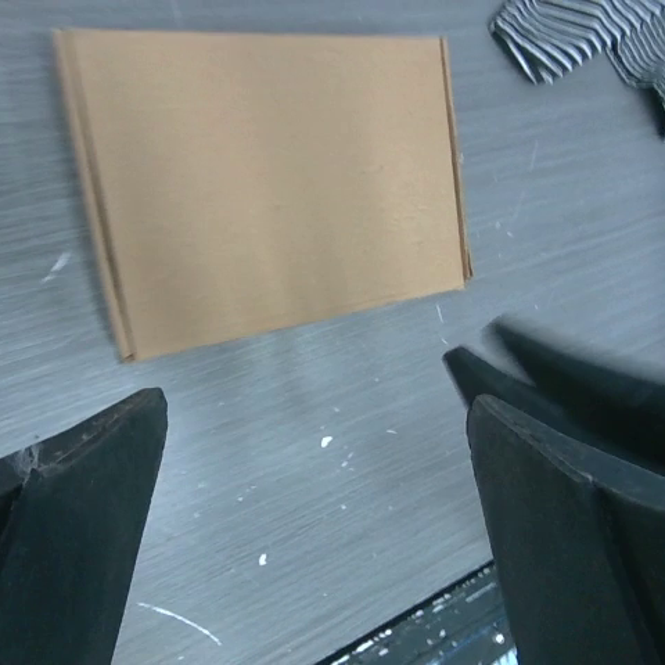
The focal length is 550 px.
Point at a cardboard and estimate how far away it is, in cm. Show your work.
Location: (270, 176)
Opposite edges: (248, 34), (303, 321)
Size in the image = √((303 − 248)² + (321 − 34)²) = 292 px
Real size ≈ 17.8 cm
Distance from the camera = focal length × real size / size in the image = 550 × 17.8 / 292 = 33.5 cm
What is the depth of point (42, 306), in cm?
34.6
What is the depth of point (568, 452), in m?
0.099
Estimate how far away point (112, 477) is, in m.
0.113
